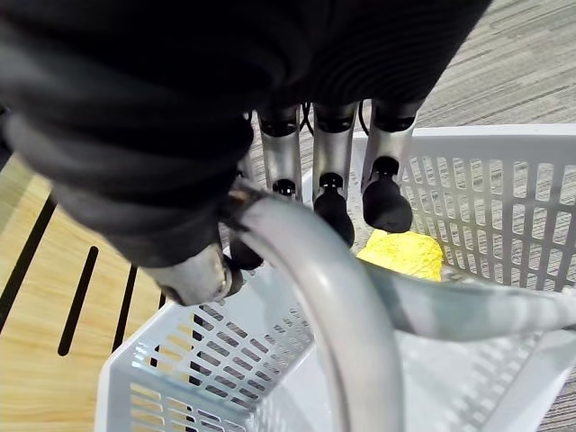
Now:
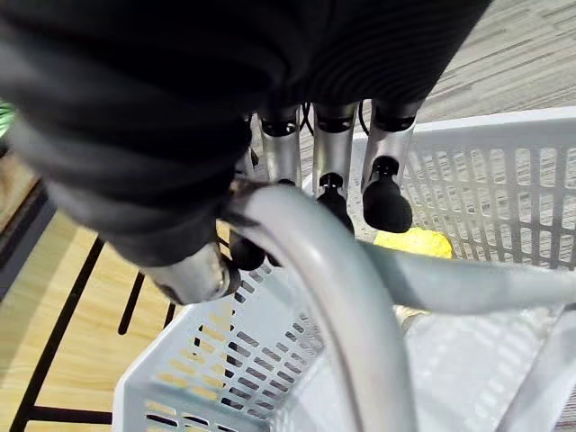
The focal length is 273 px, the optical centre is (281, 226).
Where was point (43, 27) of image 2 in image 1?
on the gripper
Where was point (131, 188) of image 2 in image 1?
on the gripper
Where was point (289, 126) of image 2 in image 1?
on the gripper
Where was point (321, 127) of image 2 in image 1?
on the gripper
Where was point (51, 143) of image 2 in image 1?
on the gripper
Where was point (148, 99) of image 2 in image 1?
on the gripper
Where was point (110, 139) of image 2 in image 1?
on the gripper
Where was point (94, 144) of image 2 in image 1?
on the gripper
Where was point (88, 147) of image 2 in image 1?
on the gripper
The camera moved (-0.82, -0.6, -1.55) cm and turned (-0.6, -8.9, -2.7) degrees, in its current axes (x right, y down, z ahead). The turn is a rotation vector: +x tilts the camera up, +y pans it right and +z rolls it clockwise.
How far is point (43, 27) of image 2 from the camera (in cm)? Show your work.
Same point in image 1: it moves with the camera, so can't triangulate
Estimated depth: about 3.8 cm
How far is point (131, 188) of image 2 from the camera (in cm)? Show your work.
Same point in image 1: it moves with the camera, so can't triangulate
Estimated depth: about 5.8 cm
